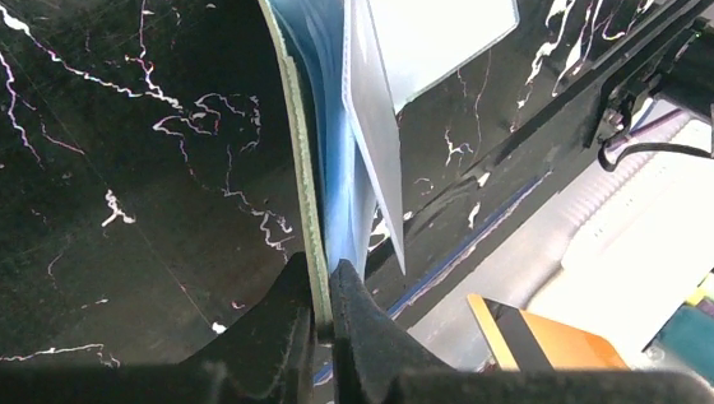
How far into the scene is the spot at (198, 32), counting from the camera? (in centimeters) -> The camera is 13.5 centimeters from the spot at (198, 32).
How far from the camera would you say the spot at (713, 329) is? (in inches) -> Roughly 93.2 inches from the viewpoint.
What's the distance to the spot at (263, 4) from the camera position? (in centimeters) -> 12.7 centimeters, roughly.
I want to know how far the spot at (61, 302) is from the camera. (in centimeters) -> 15.7 centimeters.
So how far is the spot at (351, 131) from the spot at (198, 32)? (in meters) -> Roughly 0.053 meters in a straight line.
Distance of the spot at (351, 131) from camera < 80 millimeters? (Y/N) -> N.
